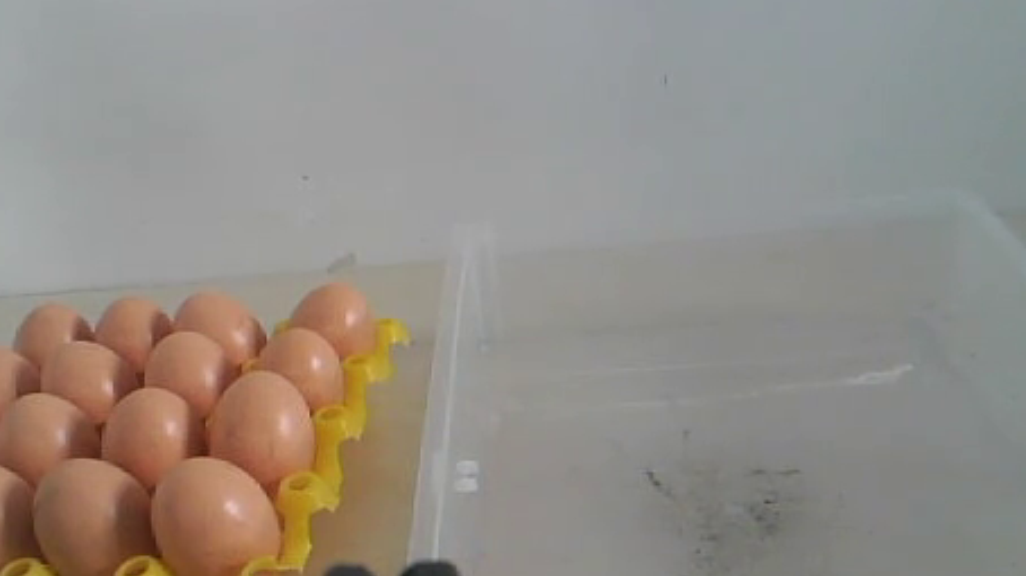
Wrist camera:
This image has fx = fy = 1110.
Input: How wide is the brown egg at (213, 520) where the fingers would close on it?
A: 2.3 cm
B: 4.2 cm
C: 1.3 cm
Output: B
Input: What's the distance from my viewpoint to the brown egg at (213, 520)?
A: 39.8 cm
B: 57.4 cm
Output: A
